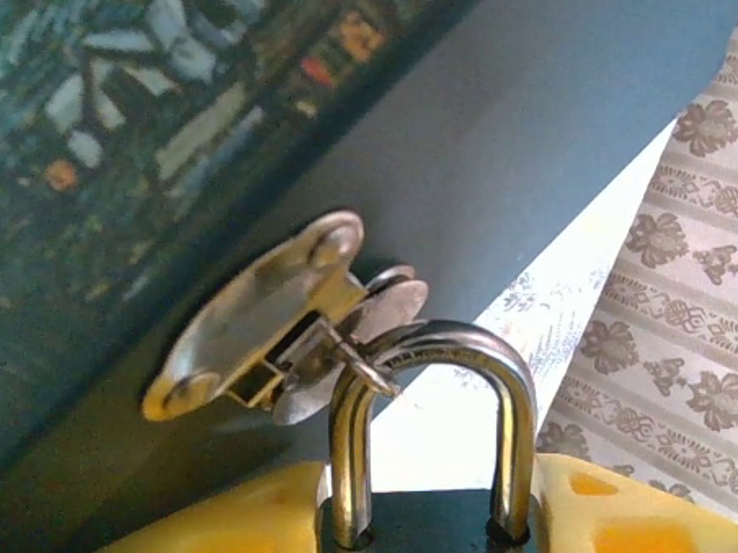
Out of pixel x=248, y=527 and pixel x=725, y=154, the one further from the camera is pixel x=725, y=154.
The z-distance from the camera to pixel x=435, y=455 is 527 mm.
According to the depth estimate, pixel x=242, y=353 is 63 mm from the camera.
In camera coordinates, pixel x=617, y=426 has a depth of 746 mm.
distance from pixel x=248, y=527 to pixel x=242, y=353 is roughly 24 mm
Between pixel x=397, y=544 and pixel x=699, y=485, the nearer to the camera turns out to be pixel x=397, y=544.
